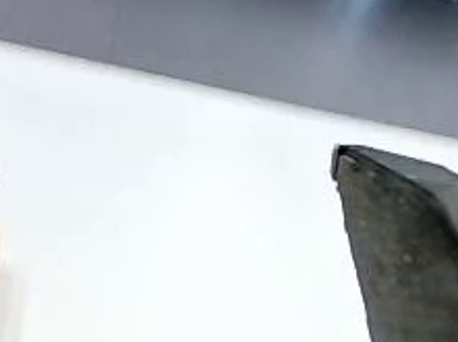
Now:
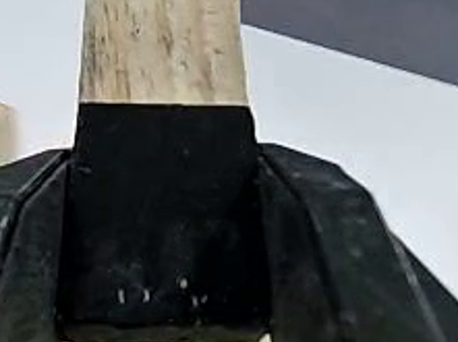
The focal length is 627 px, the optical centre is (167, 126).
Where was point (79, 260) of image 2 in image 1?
on the gripper
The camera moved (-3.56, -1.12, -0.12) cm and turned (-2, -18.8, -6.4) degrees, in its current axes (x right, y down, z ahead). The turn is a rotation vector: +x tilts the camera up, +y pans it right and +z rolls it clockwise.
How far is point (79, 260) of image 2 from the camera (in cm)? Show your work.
Match in image 1: it moves with the camera, so can't triangulate
Depth by eye ≈ 8.9 cm
